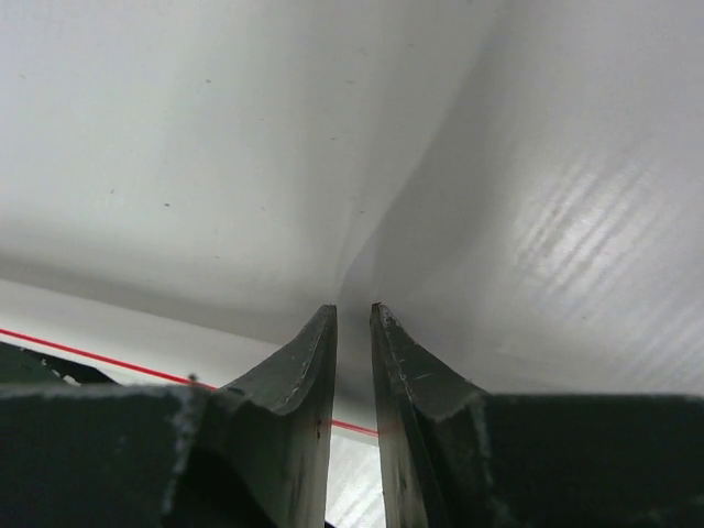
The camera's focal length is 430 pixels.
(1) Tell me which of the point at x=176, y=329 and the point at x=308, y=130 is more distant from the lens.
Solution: the point at x=176, y=329
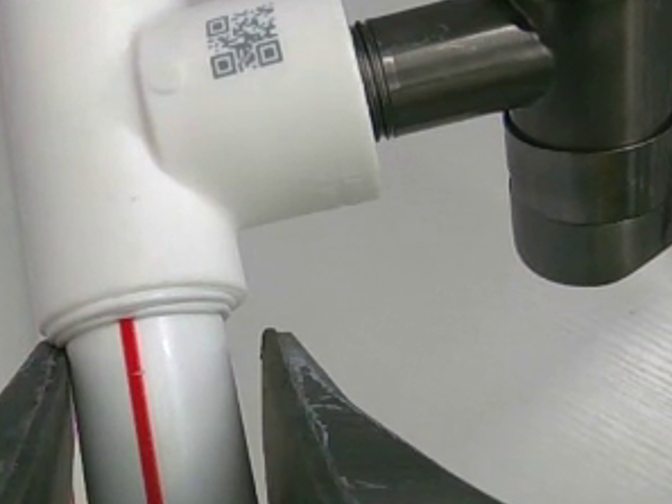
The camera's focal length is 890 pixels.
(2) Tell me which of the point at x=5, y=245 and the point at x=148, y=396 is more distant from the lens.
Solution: the point at x=5, y=245
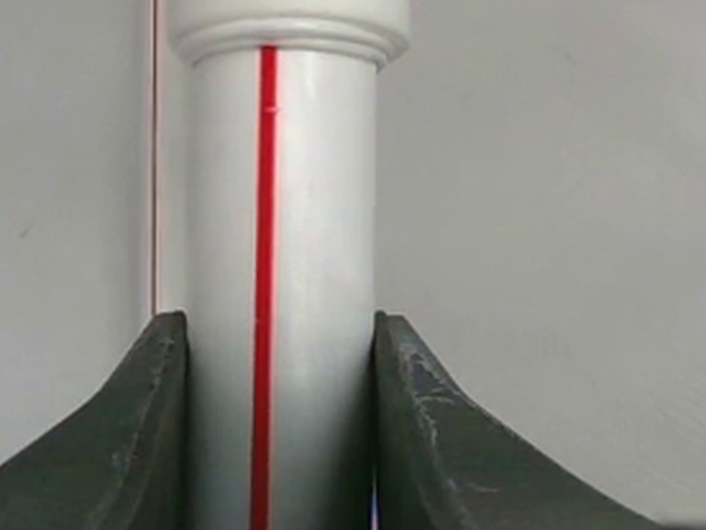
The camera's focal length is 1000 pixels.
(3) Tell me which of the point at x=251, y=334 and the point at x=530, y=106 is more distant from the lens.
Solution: the point at x=530, y=106
